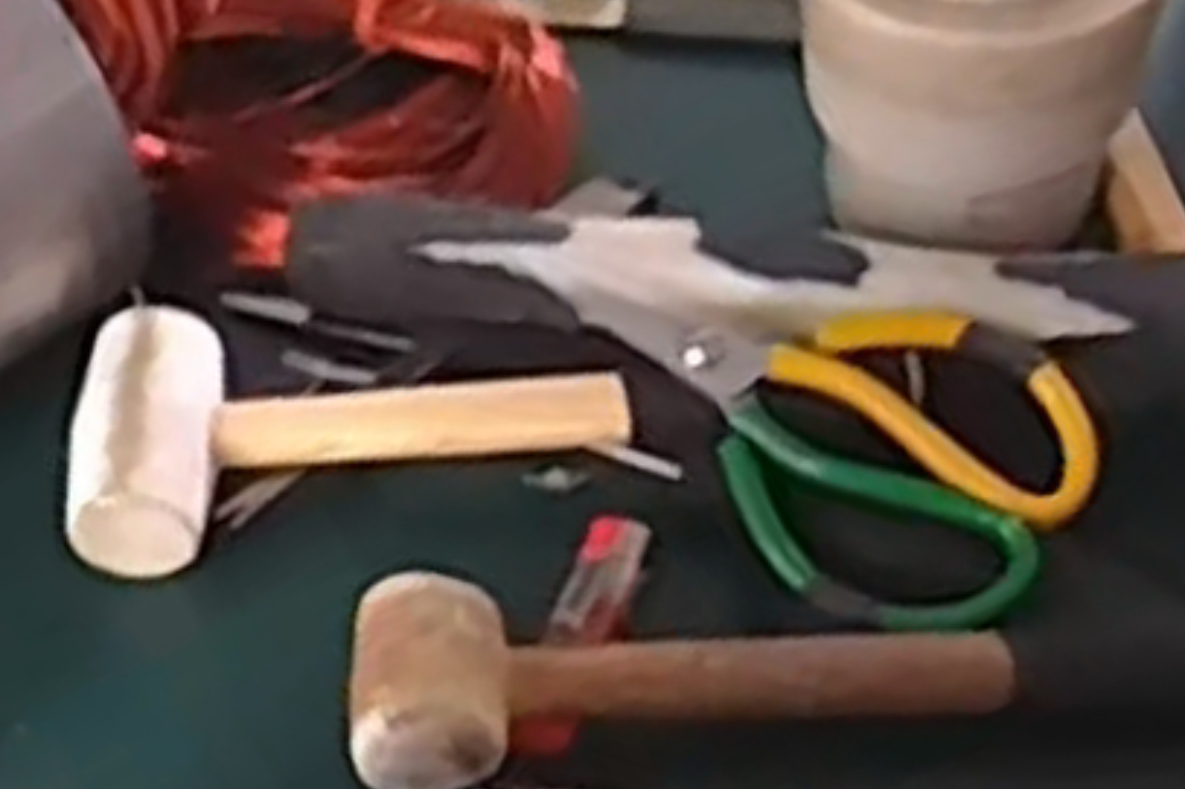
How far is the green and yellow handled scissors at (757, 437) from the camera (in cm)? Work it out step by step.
Opposite edges: (425, 245), (1098, 479)
Real size parallel to the image plane ≈ 21.6 cm
Size in the image = sqrt((1098 - 425)^2 + (479 - 245)^2) = 713 px
Focal length ≈ 2170 px
Depth = focal length * real size / size in the image = 2170 * 21.6 / 713 = 65.7 cm
